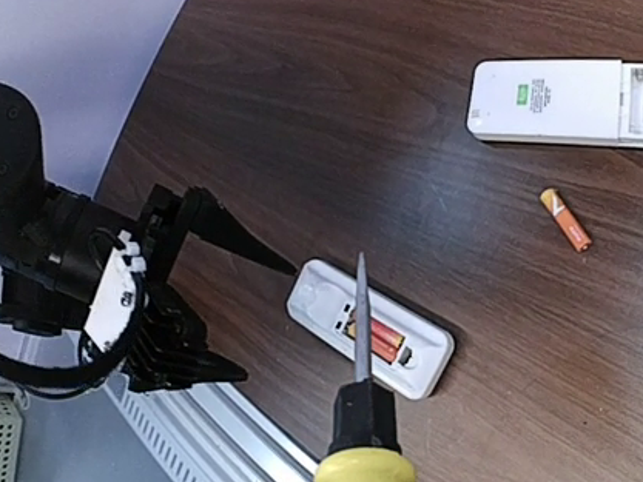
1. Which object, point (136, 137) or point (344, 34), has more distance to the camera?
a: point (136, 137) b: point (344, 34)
a
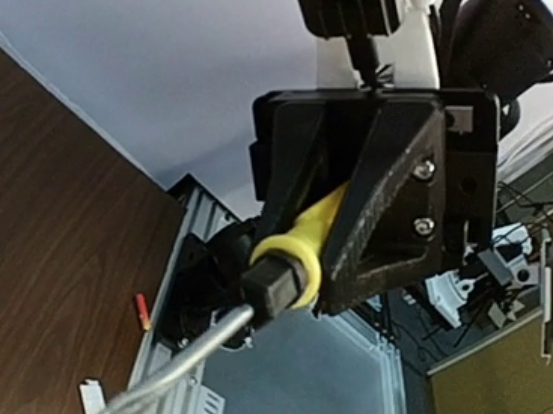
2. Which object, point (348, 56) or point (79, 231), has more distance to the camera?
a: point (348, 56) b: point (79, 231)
b
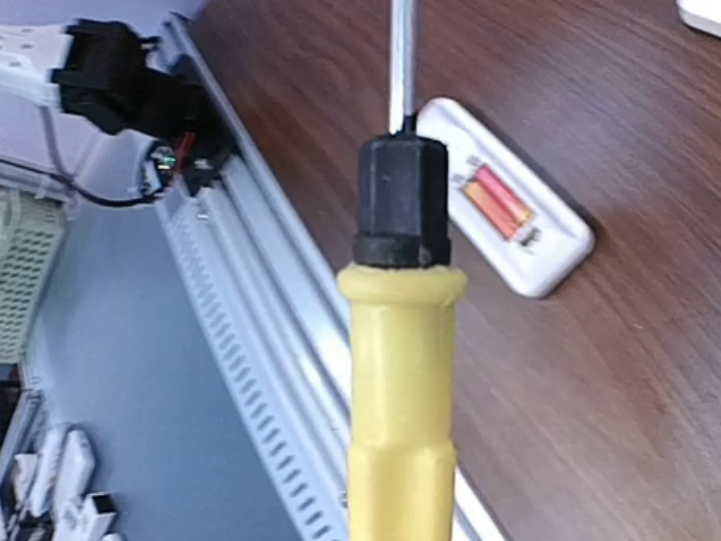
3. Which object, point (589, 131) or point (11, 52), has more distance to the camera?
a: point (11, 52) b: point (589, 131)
a
